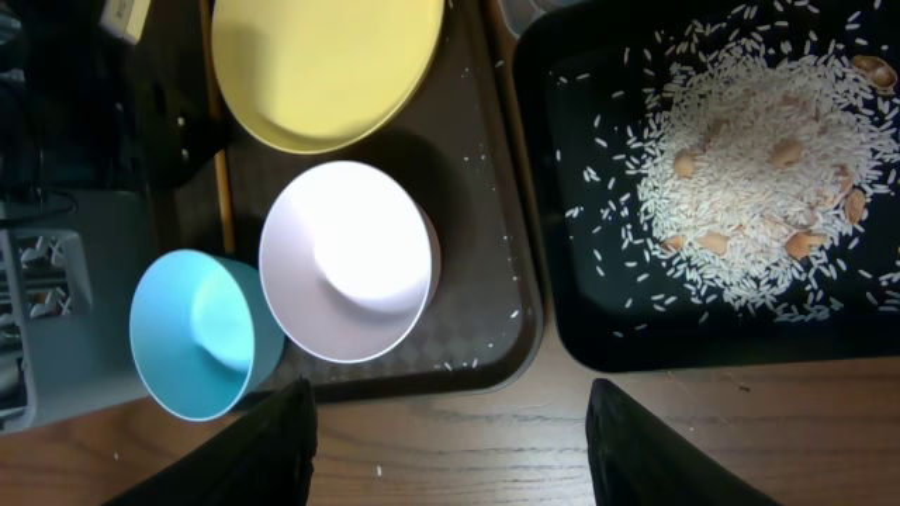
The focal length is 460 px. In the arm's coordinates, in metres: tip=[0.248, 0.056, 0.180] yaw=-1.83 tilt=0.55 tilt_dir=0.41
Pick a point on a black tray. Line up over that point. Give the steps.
Black tray: pixel (573, 44)
Spot straight below the gripper: (556, 312)
Gap right in the image ≈ 0.009 m
Gap up in the image ≈ 0.150 m
Image right, in the arm's axes = (cos(yaw), sin(yaw)) = (cos(-1.83), sin(-1.83)) = (-0.256, -0.967)
Image up, in the arm's axes = (-sin(yaw), cos(yaw)) = (0.967, -0.256)
Move = gap right × image right + gap up × image up = 0.009 × (-0.256, -0.967) + 0.150 × (0.967, -0.256) = (0.143, -0.047) m
Target = tip + move = (0.248, 0.056) + (0.143, -0.047) = (0.391, 0.009) m
Distance to move = √(0.143² + (-0.047)²) = 0.151 m
Lined up before moving (within 0.02 m)? 0.151 ≥ 0.02, so no
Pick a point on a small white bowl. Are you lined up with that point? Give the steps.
Small white bowl: pixel (348, 243)
Spot straight below the gripper: (556, 312)
Gap right in the image ≈ -0.142 m
Gap up in the image ≈ 0.039 m
Image right, in the arm's axes = (cos(yaw), sin(yaw)) = (cos(-1.83), sin(-1.83)) = (-0.256, -0.967)
Image up, in the arm's axes = (-sin(yaw), cos(yaw)) = (0.967, -0.256)
Move = gap right × image right + gap up × image up = -0.142 × (-0.256, -0.967) + 0.039 × (0.967, -0.256) = (0.074, 0.127) m
Target = tip + move = (0.248, 0.056) + (0.074, 0.127) = (0.322, 0.183) m
Distance to move = √(0.074² + 0.127²) = 0.147 m
Lined up (within 0.02 m)? 0.147 ≥ 0.02, so no
